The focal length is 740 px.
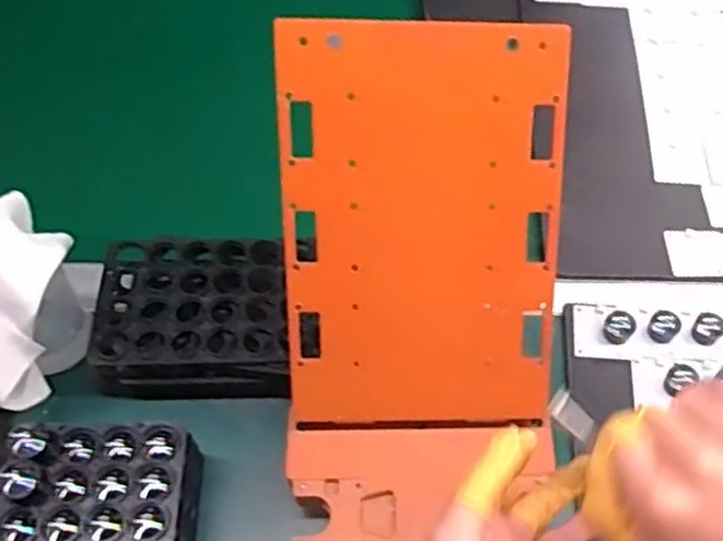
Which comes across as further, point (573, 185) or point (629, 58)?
point (629, 58)

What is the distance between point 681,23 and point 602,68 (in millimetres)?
119

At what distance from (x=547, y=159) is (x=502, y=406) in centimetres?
15.3

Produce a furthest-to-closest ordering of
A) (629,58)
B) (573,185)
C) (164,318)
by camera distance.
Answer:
(629,58) > (573,185) > (164,318)

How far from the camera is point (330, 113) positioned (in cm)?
42.3

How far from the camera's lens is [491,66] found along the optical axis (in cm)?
41.2

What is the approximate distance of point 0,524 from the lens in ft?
1.38

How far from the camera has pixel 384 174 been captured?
0.43 metres

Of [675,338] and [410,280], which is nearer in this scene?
[410,280]

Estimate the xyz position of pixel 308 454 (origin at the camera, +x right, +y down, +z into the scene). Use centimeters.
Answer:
(-3.2, 11.6, 46.2)

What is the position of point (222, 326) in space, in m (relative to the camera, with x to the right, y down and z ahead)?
(-0.092, 0.039, 0.510)

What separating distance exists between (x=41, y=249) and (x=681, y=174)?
1.631 feet

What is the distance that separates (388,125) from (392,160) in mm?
19

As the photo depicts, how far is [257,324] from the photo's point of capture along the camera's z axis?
517mm

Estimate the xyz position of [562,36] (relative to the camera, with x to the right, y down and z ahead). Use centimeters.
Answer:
(11.1, -12.7, 40.7)

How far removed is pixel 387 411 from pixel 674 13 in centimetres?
52.2

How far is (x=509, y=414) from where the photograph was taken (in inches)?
17.82

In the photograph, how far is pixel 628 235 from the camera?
590 millimetres

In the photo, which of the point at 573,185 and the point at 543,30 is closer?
the point at 543,30

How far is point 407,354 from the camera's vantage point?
0.45m

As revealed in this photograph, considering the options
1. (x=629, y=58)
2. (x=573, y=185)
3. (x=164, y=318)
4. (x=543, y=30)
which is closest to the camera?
(x=543, y=30)

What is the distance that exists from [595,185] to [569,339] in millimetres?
158

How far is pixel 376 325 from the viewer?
1.473ft
